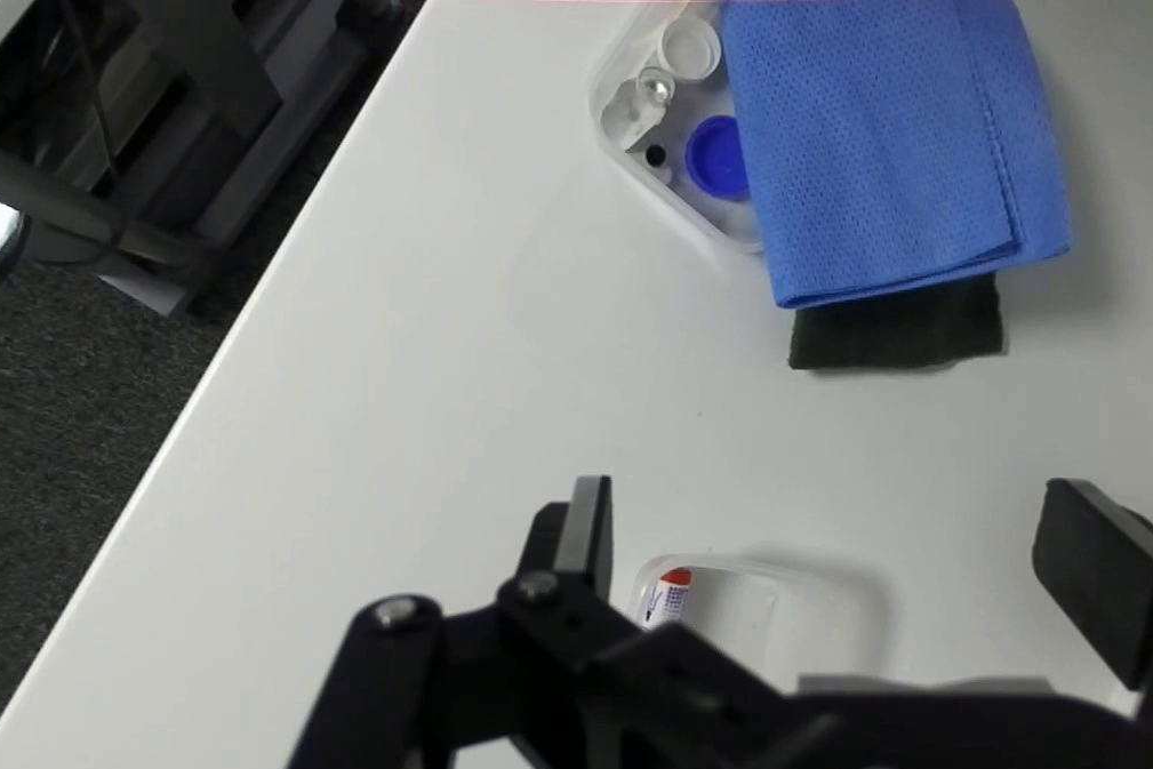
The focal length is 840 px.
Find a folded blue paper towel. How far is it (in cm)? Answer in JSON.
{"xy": [895, 150], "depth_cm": 36.7}
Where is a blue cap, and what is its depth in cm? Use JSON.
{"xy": [715, 159], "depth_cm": 41.3}
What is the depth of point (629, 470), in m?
0.417
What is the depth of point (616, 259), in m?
0.407
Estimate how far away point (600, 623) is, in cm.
10.7
